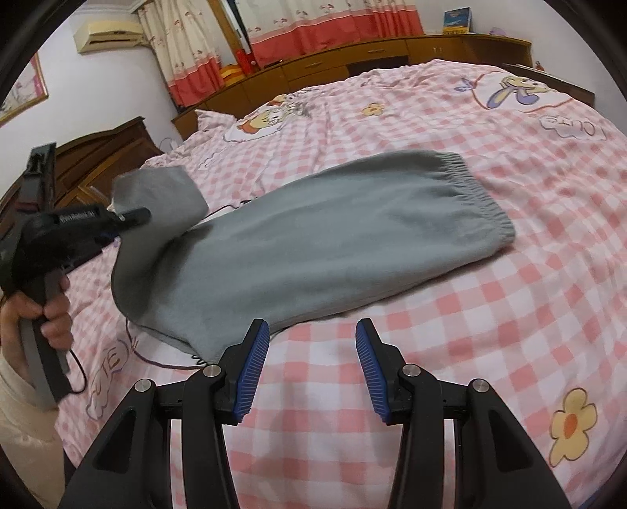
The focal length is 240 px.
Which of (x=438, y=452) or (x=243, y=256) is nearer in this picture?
(x=438, y=452)

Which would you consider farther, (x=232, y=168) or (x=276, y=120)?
(x=276, y=120)

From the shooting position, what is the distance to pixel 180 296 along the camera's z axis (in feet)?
0.787

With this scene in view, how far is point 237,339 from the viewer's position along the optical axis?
0.184 metres

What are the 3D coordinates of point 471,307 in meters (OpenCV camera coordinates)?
(0.107, 0.030, 0.137)

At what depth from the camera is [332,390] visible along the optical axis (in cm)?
14.0

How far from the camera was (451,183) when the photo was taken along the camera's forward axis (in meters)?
0.197

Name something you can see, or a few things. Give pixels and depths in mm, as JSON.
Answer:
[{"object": "bed", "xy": [490, 274], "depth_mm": 146}]

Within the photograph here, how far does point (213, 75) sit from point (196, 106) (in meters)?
0.341

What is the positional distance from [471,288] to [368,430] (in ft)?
0.387

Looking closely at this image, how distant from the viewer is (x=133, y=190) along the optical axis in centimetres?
19.8

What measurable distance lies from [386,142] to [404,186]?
5.05 inches

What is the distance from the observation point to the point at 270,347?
17.6 cm

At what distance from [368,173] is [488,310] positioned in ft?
0.631

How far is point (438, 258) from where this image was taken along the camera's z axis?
0.160 metres

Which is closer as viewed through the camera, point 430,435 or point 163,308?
point 430,435

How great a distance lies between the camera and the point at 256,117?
0.659m

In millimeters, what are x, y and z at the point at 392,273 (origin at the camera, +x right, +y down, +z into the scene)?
(59, 7, 174)
